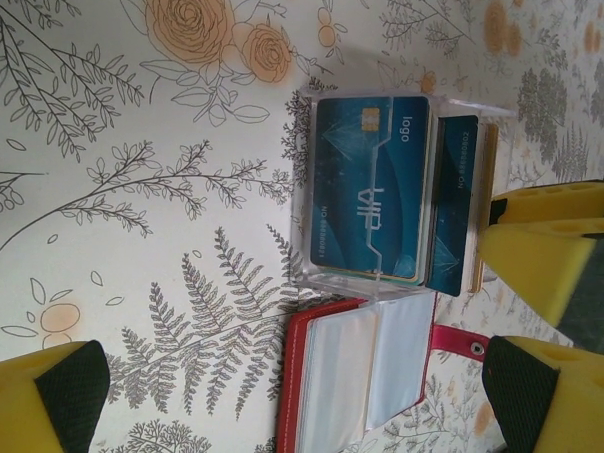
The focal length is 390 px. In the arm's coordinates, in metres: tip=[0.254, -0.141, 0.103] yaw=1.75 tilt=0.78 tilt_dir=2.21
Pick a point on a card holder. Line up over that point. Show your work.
Card holder: at (364, 378)
Where the gripper would land: (148, 276)
Gap right in the image ≈ 0.134 m
Gap up in the image ≈ -0.095 m
Image right, in the arm's axes = (cos(yaw), sin(yaw)) = (cos(1.75), sin(1.75)) = (-0.178, 0.984)
Image up, in the arm's axes = (-sin(yaw), cos(yaw)) = (-0.984, -0.178)
Move = gap right × image right + gap up × image up = 0.134 × (-0.178, 0.984) + (-0.095) × (-0.984, -0.178) = (0.070, 0.149) m
New position = tip + move = (0.254, -0.141) + (0.070, 0.149) = (0.324, 0.008) m
Distance to move = √(0.070² + 0.149²) = 0.165 m
Already lined up (within 0.02 m)? 0.165 ≥ 0.02, so no
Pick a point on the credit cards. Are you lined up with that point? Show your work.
Credit cards: at (369, 199)
Where the gripper would land: (148, 276)
Gap right in the image ≈ 0.095 m
Gap up in the image ≈ 0.027 m
Image right, in the arm's axes = (cos(yaw), sin(yaw)) = (cos(1.75), sin(1.75)) = (-0.178, 0.984)
Image up, in the arm's axes = (-sin(yaw), cos(yaw)) = (-0.984, -0.178)
Move = gap right × image right + gap up × image up = 0.095 × (-0.178, 0.984) + 0.027 × (-0.984, -0.178) = (-0.043, 0.089) m
New position = tip + move = (0.254, -0.141) + (-0.043, 0.089) = (0.211, -0.052) m
Distance to move = √((-0.043)² + 0.089²) = 0.099 m
Lined up (within 0.02 m)? 0.099 ≥ 0.02, so no
